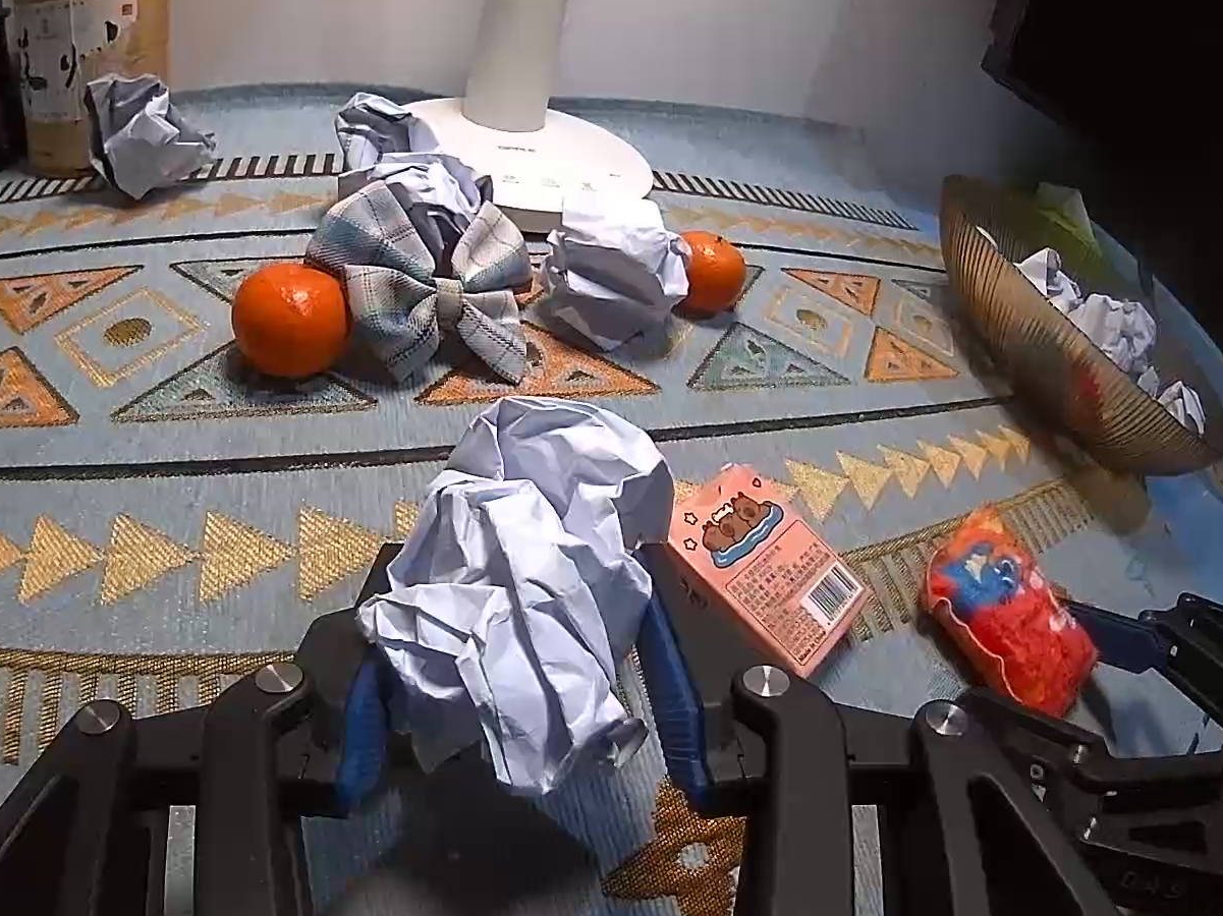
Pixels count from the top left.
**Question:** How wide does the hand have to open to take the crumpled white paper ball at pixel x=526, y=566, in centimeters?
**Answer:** 4.3 cm

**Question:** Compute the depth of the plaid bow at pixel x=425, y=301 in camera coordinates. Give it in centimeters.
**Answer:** 19.7 cm

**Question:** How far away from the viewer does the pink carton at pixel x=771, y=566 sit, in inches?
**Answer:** 5.9 in

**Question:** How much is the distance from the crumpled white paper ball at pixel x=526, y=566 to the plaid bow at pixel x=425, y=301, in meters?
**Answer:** 0.121 m

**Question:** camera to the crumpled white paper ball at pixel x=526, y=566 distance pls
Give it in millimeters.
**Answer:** 95 mm

